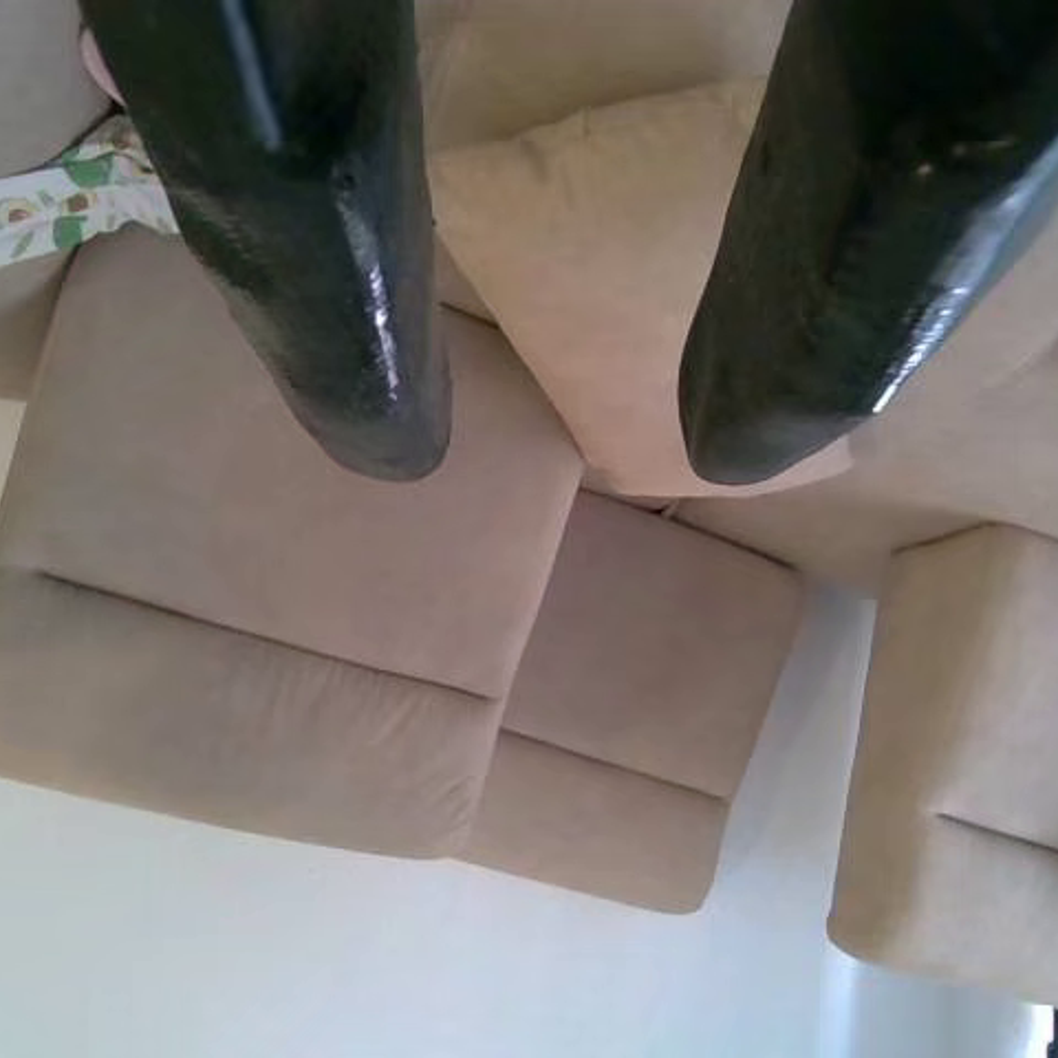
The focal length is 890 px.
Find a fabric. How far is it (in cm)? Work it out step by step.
Position in the image: (84, 693)
Endpoints: (186, 816), (238, 633)
Span in the image = √((238 − 186)² + (816 − 633)²) = 190 px
Actual span ≈ 20.5 cm
Depth = focal length × actual span / span in the image = 890 × 20.5 / 190 = 96.0 cm
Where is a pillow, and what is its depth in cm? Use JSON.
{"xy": [585, 221], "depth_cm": 62.9}
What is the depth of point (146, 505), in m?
0.92
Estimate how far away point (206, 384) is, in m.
0.91
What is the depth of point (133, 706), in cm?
92.3
